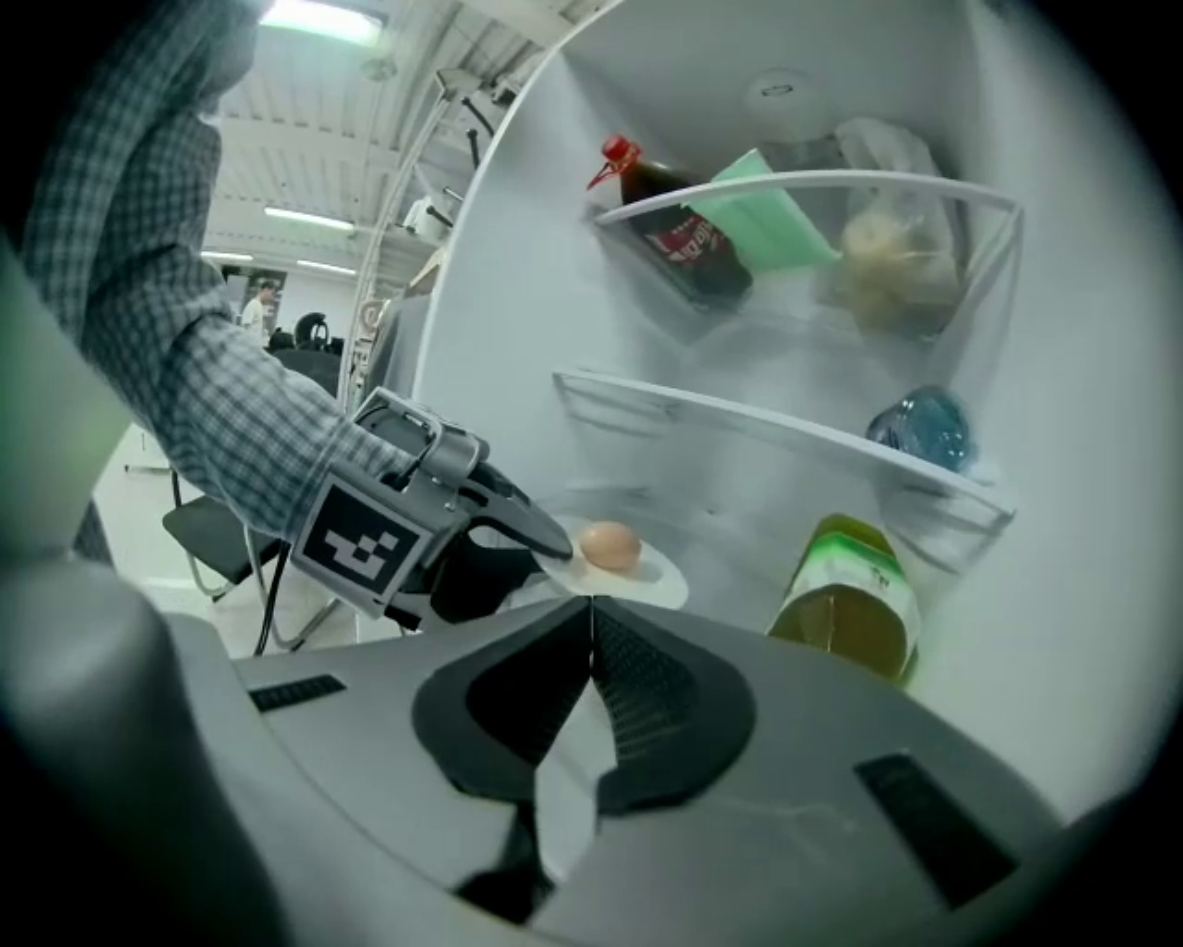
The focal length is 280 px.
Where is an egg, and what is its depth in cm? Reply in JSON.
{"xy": [609, 548], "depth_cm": 23.3}
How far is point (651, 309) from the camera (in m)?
0.39
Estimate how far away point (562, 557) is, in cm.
22.2
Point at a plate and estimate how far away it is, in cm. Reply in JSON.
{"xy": [651, 579], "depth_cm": 24.0}
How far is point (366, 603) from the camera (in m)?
0.11
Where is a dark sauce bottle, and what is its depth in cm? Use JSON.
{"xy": [675, 232], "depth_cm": 26.6}
